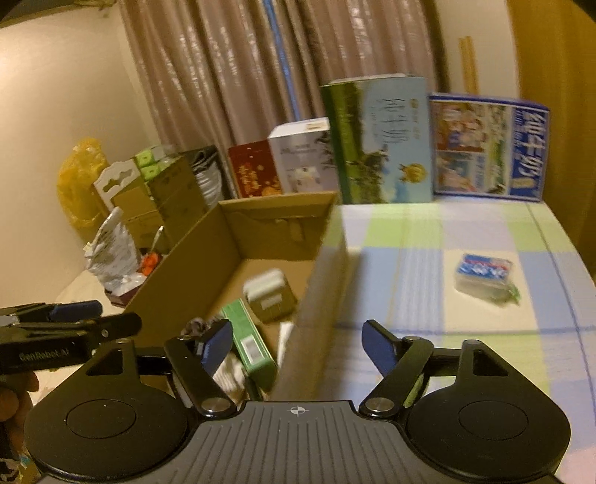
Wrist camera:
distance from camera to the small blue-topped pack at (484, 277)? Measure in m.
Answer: Looks like 0.315 m.
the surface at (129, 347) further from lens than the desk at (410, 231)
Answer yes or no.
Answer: No
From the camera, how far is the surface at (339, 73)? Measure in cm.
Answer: 118.4 cm.
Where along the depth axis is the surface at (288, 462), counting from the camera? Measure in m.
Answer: About 0.041 m from the camera.
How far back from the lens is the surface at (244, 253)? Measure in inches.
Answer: Its depth is about 20.7 in.
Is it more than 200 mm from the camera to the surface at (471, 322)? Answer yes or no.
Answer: Yes
